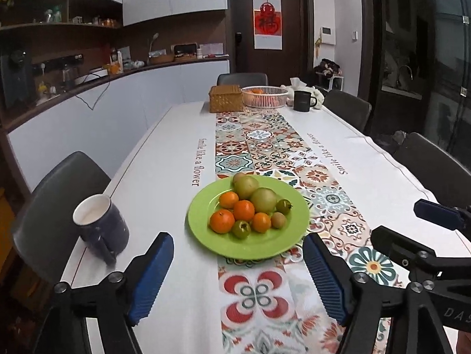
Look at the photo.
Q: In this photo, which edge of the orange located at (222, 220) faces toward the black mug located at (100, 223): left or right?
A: left
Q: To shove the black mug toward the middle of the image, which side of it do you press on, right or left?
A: left
